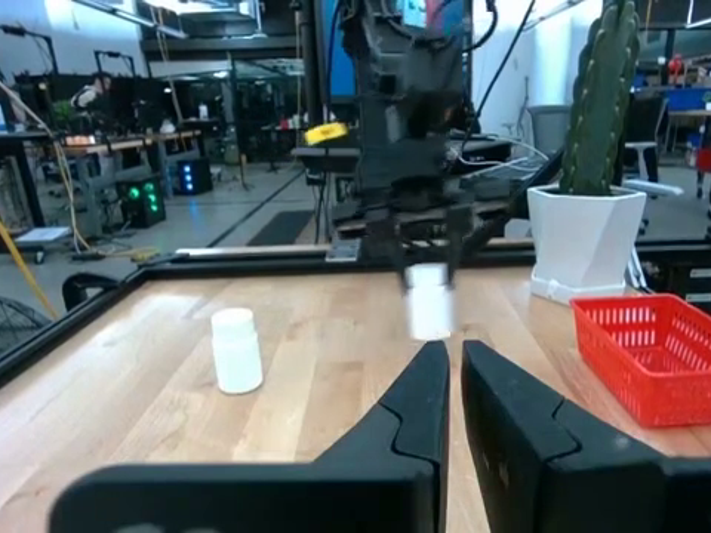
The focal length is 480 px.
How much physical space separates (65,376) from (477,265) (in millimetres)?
560

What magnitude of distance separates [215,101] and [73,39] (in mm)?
1258

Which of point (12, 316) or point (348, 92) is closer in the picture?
point (348, 92)

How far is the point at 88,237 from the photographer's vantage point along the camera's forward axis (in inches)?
170.41

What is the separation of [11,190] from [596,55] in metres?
4.802

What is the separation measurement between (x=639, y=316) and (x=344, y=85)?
0.946 m

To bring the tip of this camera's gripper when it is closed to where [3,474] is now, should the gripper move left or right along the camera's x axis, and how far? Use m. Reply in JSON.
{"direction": "left", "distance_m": 0.280}

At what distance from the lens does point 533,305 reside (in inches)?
23.76

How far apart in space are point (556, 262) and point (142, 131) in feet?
16.032

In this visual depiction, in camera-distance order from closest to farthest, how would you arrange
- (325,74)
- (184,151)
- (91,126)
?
(325,74), (91,126), (184,151)

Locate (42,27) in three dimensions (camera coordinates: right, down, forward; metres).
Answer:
(-2.653, -2.042, 4.389)

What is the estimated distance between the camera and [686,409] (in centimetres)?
34.6

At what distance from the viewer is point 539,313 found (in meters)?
0.577

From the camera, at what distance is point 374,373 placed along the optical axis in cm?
47.5

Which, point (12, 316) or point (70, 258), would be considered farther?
point (70, 258)

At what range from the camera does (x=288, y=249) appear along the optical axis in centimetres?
86.0

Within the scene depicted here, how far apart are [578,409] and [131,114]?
5.215m

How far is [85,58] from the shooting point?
4.660 m

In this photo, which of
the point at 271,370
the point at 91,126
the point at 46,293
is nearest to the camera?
the point at 271,370

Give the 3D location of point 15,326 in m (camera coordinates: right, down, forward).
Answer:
(-1.025, 0.183, 1.560)

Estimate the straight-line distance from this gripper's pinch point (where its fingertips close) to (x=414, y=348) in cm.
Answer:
41.9

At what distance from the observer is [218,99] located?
500.9 centimetres

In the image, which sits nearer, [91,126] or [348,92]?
[348,92]

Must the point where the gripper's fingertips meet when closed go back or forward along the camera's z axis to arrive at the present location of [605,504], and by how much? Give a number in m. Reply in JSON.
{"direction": "back", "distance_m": 0.066}

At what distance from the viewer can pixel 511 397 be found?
0.240 feet

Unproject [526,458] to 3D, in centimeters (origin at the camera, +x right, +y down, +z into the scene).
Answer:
(2.3, 2.6, 6.2)

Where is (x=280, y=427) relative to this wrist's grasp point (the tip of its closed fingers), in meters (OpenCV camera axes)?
(-0.083, 0.114, 0.300)
